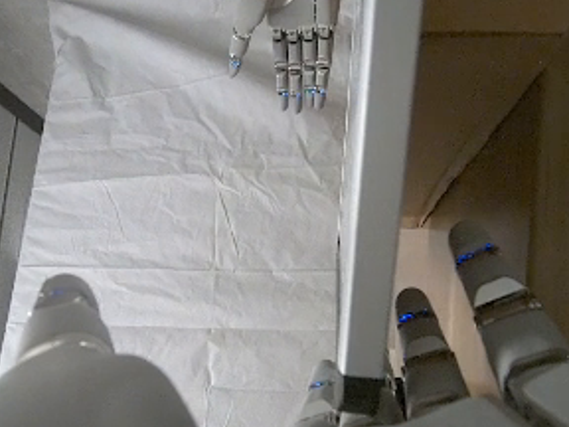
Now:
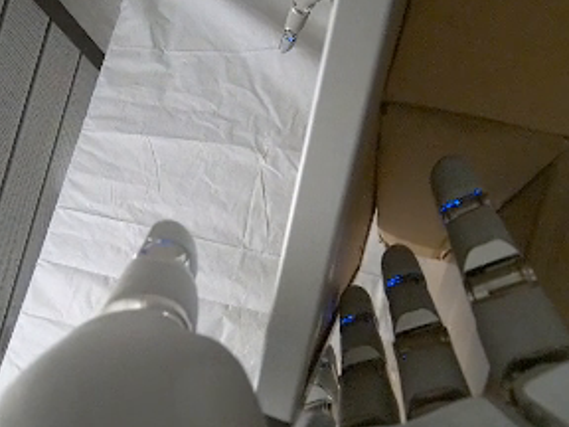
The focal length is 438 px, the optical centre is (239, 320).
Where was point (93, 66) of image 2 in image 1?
[31, 129]
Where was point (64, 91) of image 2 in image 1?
[5, 158]
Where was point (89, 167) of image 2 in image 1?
[46, 221]
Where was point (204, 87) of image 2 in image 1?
[150, 125]
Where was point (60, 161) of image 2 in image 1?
[10, 227]
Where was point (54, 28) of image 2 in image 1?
out of view
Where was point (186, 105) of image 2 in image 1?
[135, 145]
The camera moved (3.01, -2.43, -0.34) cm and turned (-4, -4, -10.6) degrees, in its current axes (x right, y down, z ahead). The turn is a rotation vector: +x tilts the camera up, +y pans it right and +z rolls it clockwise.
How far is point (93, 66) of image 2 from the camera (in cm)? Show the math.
In image 1: (31, 129)
Lens distortion: small, but non-square pixels can throw off triangulation
Depth ≈ 204.9 cm
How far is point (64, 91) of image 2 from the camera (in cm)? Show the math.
In image 1: (5, 158)
Lens distortion: small, but non-square pixels can throw off triangulation
Depth ≈ 192.8 cm
